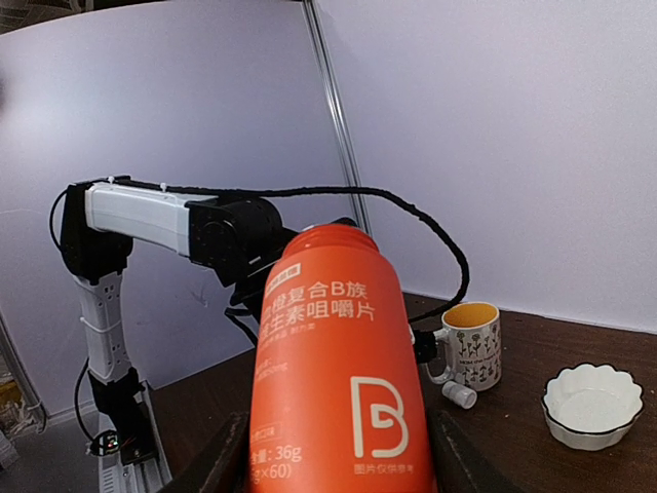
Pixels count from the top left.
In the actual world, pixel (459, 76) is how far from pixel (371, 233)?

54.0 cm

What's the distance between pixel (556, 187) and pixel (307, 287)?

About 63.1 cm apart.

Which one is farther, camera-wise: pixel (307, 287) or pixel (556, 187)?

It would be pixel (556, 187).

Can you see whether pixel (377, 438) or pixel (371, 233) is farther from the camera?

Pixel (371, 233), it's more distant.

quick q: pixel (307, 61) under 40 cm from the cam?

no

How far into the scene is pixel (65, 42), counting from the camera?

Around 55.4 cm.

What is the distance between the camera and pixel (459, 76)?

Approximately 65.0 cm.

